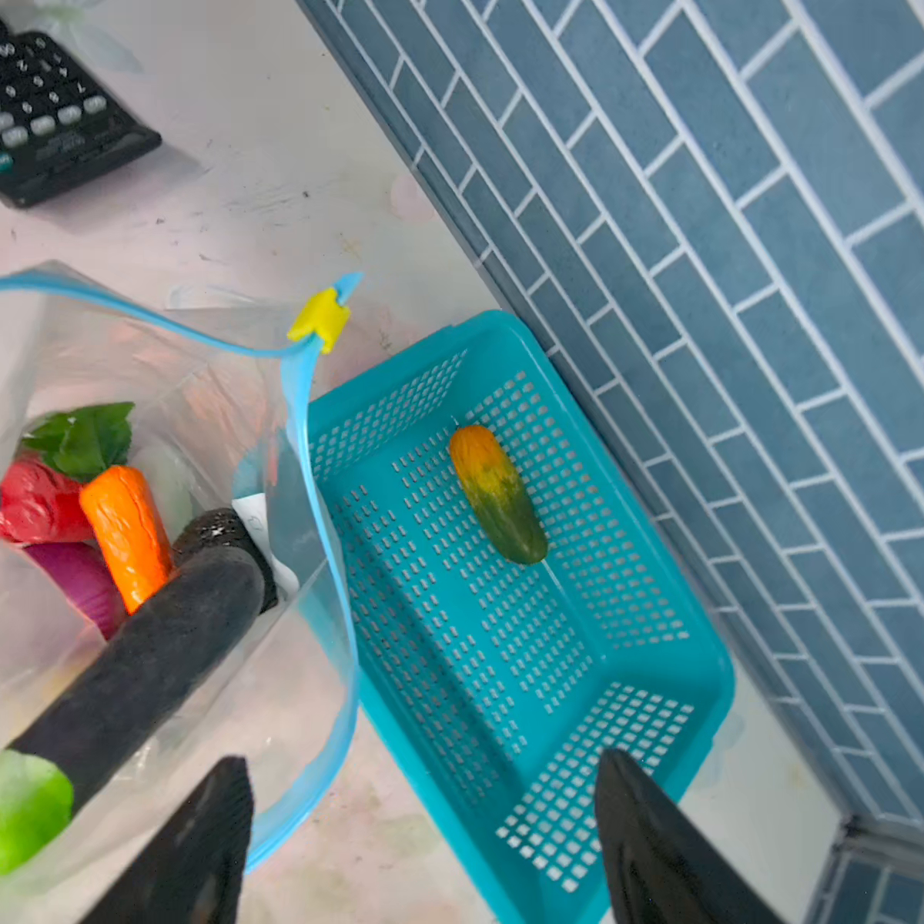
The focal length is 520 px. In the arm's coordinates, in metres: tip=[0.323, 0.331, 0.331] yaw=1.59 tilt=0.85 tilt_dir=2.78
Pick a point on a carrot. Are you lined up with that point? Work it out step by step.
Carrot: at (118, 505)
Going straight down, the gripper lands at: (238, 691)
Offset right in the picture ≈ -0.080 m
Offset up in the picture ≈ 0.096 m
Picture right, in the arm's axes = (cos(yaw), sin(yaw)) = (cos(1.59), sin(1.59)) = (-0.019, 1.000)
Picture up, in the arm's axes = (-sin(yaw), cos(yaw)) = (-1.000, -0.019)
Move = offset right × picture right + offset up × picture up = -0.080 × (-0.019, 1.000) + 0.096 × (-1.000, -0.019) = (-0.094, -0.082) m
Target = tip + move = (0.323, 0.331) + (-0.094, -0.082) = (0.229, 0.249) m
Length of the move = √((-0.094)² + (-0.082)²) = 0.125 m
Lined up (within 0.02 m)? 0.125 ≥ 0.02, so no
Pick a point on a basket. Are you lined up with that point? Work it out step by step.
Basket: at (523, 668)
Going straight down, the gripper lands at: (238, 691)
Offset right in the picture ≈ 0.243 m
Offset up in the picture ≈ 0.013 m
Picture right, in the arm's axes = (cos(yaw), sin(yaw)) = (cos(1.59), sin(1.59)) = (-0.019, 1.000)
Picture up, in the arm's axes = (-sin(yaw), cos(yaw)) = (-1.000, -0.019)
Move = offset right × picture right + offset up × picture up = 0.243 × (-0.019, 1.000) + 0.013 × (-1.000, -0.019) = (-0.018, 0.243) m
Target = tip + move = (0.323, 0.331) + (-0.018, 0.243) = (0.305, 0.574) m
Length of the move = √((-0.018)² + 0.243²) = 0.244 m
Lined up (within 0.02 m)? 0.244 ≥ 0.02, so no
